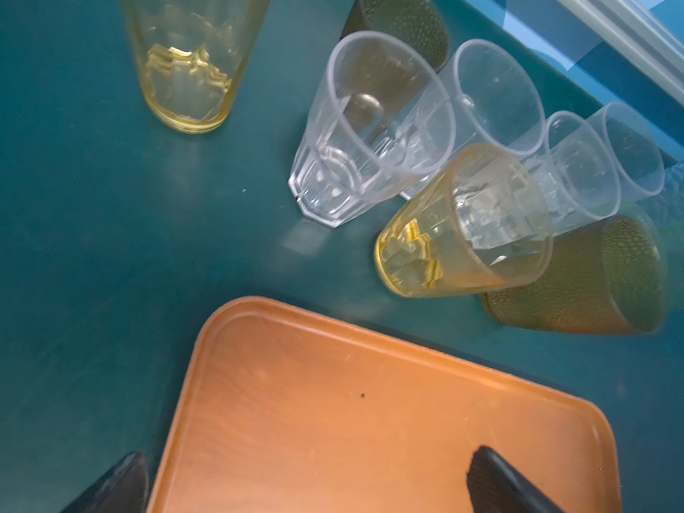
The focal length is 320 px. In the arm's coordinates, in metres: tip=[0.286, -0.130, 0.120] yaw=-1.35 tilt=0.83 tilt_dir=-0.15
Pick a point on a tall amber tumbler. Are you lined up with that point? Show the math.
Tall amber tumbler: pixel (194, 8)
Where the gripper would land if lowered vertically: (237, 424)
Error right in the image ≈ -0.044 m
Error up in the image ≈ 0.168 m
Image right, in the arm's axes = (cos(yaw), sin(yaw)) = (cos(-1.35), sin(-1.35)) = (0.219, -0.976)
Image up, in the arm's axes = (-sin(yaw), cos(yaw)) = (0.976, 0.219)
Move = error right * image right + error up * image up = -0.044 * (0.219, -0.976) + 0.168 * (0.976, 0.219) = (0.154, 0.080) m
New position = tip + move = (0.286, -0.130) + (0.154, 0.080) = (0.440, -0.050) m
Length of the move = sqrt(0.154^2 + 0.080^2) = 0.174 m
Lined up (within 0.02 m)? 0.174 >= 0.02, so no
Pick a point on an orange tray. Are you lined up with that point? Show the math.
Orange tray: pixel (331, 427)
Where the gripper would land if lowered vertically: (237, 424)
Error right in the image ≈ 0.061 m
Error up in the image ≈ -0.004 m
Image right, in the arm's axes = (cos(yaw), sin(yaw)) = (cos(-1.35), sin(-1.35)) = (0.219, -0.976)
Image up, in the arm's axes = (-sin(yaw), cos(yaw)) = (0.976, 0.219)
Move = error right * image right + error up * image up = 0.061 * (0.219, -0.976) + (-0.004) * (0.976, 0.219) = (0.009, -0.060) m
New position = tip + move = (0.286, -0.130) + (0.009, -0.060) = (0.295, -0.190) m
Length of the move = sqrt(0.009^2 + (-0.060)^2) = 0.061 m
Lined up (within 0.02 m)? 0.061 >= 0.02, so no
